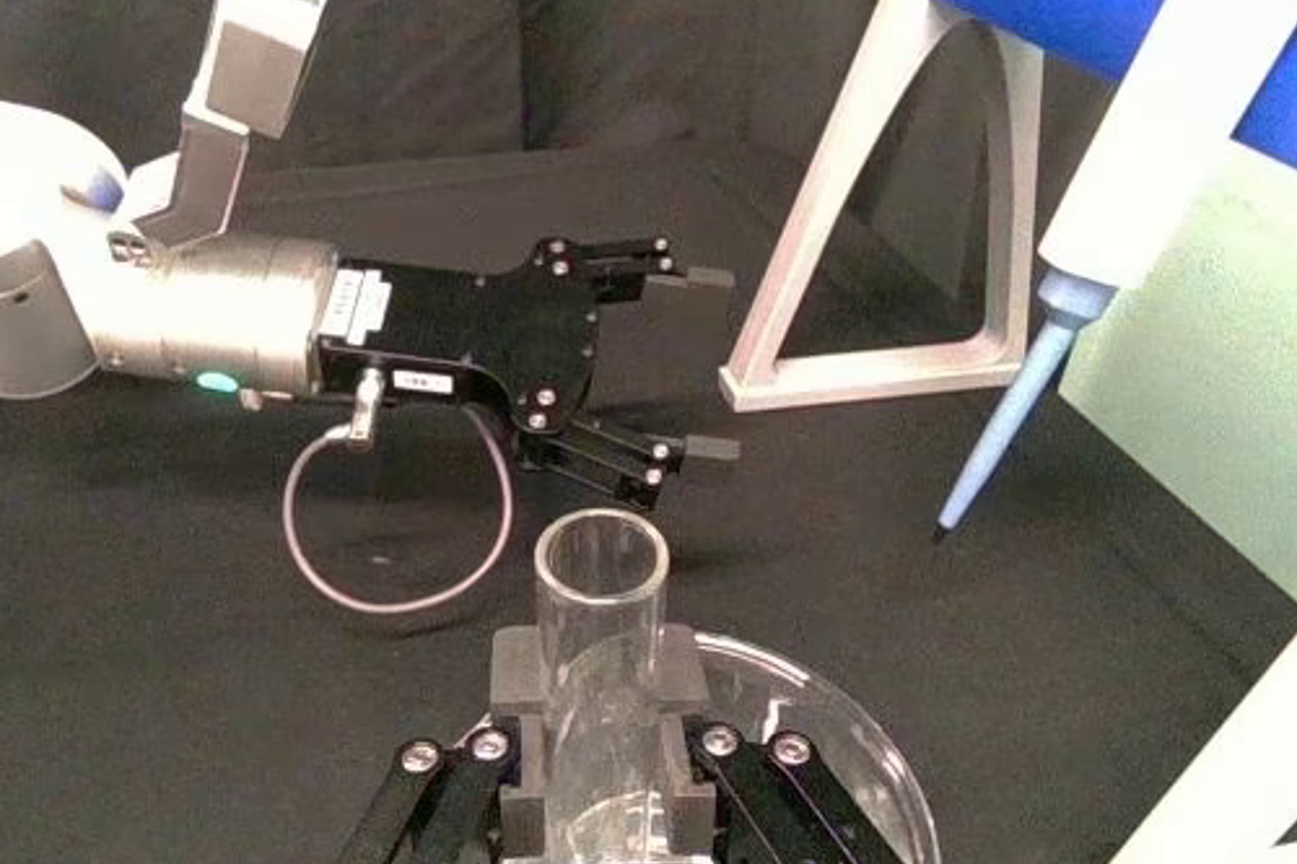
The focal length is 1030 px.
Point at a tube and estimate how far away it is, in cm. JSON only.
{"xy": [603, 561], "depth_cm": 14.8}
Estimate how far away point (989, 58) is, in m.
0.442
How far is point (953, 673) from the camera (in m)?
0.383
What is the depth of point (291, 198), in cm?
73.9
